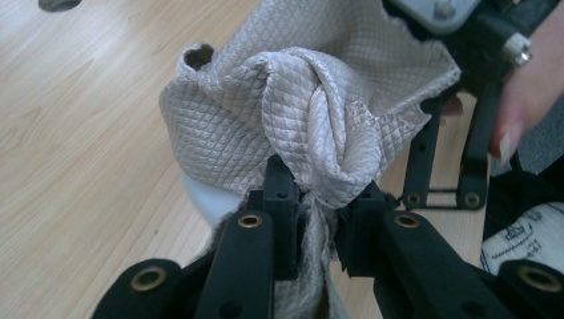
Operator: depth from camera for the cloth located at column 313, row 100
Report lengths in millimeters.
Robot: approximately 92 millimeters
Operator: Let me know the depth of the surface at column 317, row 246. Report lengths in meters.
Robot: approximately 0.08 meters
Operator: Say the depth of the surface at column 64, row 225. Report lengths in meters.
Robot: approximately 0.22 meters
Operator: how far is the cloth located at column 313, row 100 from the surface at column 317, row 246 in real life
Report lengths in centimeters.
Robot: approximately 5 centimeters
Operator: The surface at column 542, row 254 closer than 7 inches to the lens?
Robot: nope
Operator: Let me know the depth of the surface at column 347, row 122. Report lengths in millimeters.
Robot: approximately 93 millimeters
